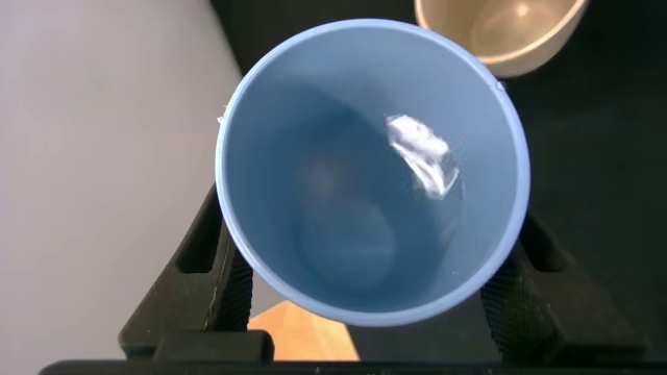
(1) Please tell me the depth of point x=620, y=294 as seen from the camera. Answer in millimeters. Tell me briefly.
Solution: From where the picture was taken, point x=620, y=294 is about 223 mm away.
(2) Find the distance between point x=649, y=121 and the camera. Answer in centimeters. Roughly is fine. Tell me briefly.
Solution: Measured from the camera, point x=649, y=121 is 21 cm away.
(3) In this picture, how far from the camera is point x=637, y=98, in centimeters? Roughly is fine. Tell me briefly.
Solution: The distance from the camera to point x=637, y=98 is 21 cm.
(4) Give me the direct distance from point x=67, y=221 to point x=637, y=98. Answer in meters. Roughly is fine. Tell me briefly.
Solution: Point x=67, y=221 and point x=637, y=98 are 0.45 m apart.
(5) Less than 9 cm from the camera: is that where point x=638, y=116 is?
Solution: No
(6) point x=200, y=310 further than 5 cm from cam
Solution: Yes
